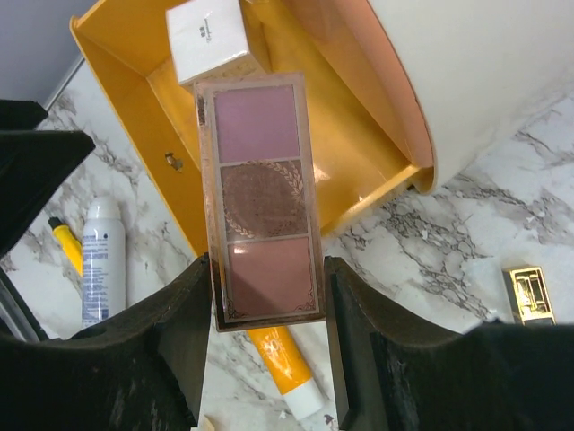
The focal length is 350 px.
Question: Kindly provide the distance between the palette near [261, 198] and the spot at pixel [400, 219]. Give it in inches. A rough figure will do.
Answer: 9in

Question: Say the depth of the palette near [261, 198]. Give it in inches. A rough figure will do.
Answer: 6in

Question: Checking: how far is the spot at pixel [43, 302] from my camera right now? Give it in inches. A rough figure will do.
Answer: 18in

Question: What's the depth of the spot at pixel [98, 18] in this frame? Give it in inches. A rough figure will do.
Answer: 9in

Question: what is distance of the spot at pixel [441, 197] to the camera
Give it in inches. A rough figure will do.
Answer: 13in

